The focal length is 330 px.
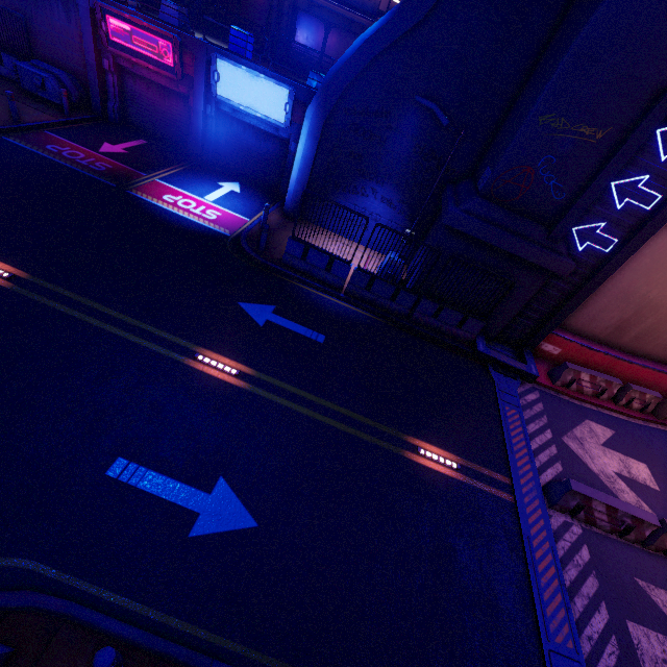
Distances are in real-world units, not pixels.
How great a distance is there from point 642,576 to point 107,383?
44.2ft

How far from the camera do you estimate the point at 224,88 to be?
14555 mm

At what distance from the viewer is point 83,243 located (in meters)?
10.2

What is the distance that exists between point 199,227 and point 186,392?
7.59 meters

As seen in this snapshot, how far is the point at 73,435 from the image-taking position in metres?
6.39

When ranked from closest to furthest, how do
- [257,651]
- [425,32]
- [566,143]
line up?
[257,651]
[566,143]
[425,32]

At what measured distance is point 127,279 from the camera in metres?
9.69

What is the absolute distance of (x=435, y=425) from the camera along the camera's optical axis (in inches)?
374

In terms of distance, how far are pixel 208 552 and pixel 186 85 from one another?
1833cm

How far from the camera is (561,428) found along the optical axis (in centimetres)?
1120

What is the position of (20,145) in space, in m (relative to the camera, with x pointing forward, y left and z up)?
(12.86, 12.08, 7.25)

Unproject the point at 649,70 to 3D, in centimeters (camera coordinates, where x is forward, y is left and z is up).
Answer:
(809, -768, 639)

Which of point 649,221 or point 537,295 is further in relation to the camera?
point 537,295

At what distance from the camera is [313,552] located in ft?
20.6

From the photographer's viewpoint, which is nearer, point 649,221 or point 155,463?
point 155,463

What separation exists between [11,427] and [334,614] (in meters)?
6.70

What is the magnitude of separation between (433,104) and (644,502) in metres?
13.7

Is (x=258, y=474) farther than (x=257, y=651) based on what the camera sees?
Yes

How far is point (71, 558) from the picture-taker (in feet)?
17.0

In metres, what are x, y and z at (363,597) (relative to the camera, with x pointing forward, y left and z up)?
(6.02, -0.54, -4.77)

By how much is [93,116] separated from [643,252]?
79.1 feet

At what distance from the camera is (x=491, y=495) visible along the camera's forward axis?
8438 millimetres

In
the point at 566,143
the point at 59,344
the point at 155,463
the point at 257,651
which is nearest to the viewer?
the point at 257,651
